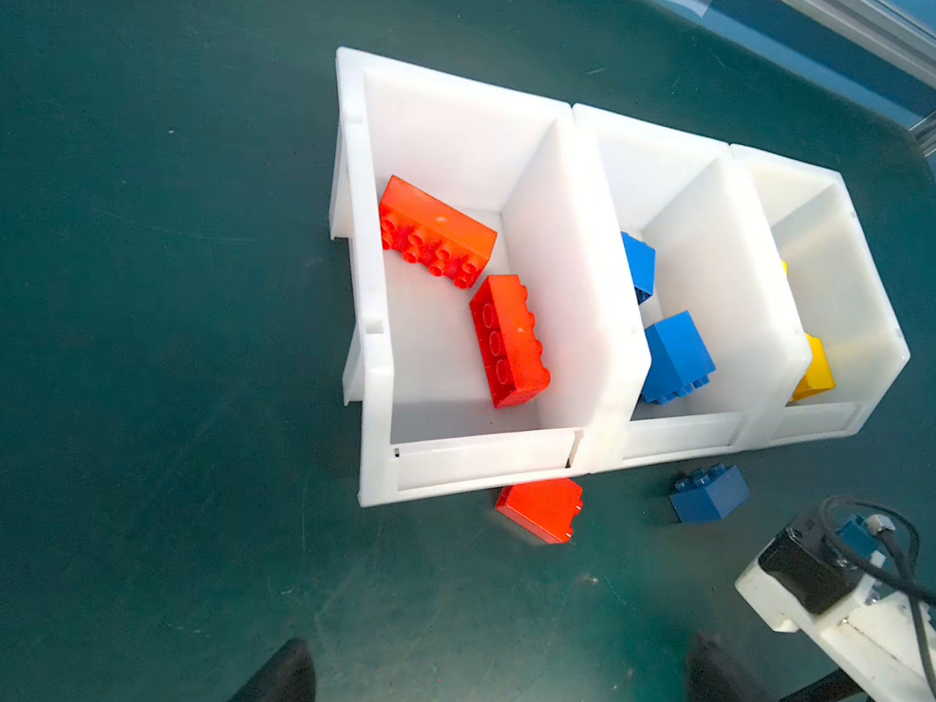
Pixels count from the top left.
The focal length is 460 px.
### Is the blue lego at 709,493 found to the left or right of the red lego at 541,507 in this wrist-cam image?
right

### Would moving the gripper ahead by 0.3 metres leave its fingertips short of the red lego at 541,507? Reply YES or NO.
NO

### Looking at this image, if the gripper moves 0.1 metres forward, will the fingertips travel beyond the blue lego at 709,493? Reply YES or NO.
NO

